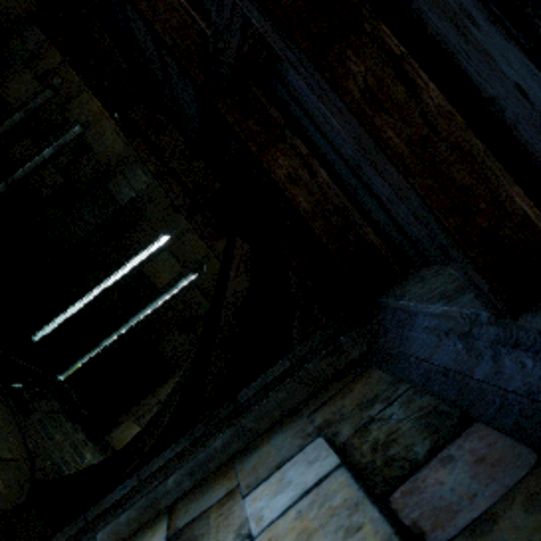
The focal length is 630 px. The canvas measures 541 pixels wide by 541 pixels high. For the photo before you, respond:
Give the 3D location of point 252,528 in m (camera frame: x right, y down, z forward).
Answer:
(-0.09, 0.97, 2.51)

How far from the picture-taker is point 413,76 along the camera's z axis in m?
2.09

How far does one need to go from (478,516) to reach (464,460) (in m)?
0.28

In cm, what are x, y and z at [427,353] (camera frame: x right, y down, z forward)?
(62, 33, 281)

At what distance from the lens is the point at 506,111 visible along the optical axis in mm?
1965

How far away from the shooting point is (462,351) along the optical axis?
8.27ft

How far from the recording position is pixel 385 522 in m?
1.96

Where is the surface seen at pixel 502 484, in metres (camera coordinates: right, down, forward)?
(0.56, 0.53, 1.77)

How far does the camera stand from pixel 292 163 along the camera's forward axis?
372cm

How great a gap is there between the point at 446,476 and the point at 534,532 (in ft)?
1.42

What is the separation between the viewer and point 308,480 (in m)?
2.57

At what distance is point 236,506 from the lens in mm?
2813

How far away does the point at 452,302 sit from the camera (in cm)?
270

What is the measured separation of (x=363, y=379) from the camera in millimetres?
3224
